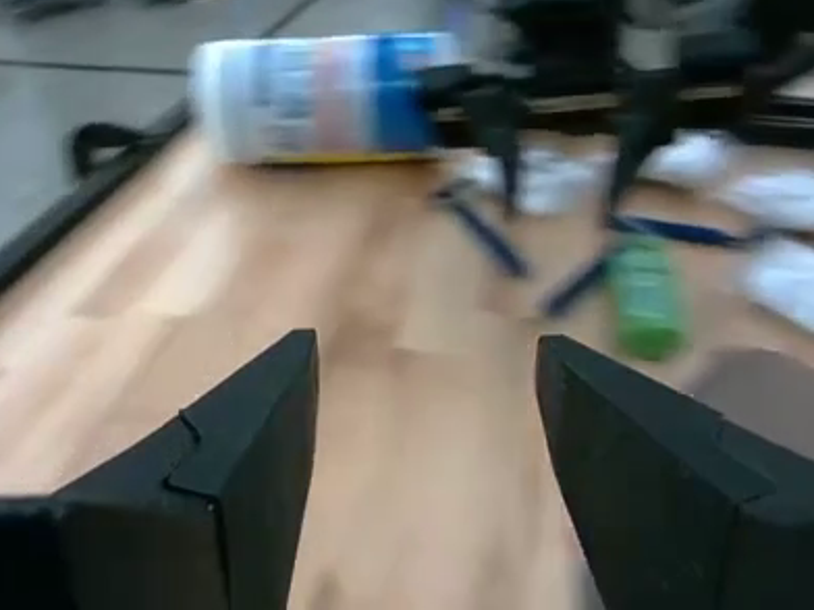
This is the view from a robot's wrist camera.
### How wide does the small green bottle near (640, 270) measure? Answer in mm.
approximately 37 millimetres

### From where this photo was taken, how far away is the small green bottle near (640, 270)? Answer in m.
approximately 0.415 metres

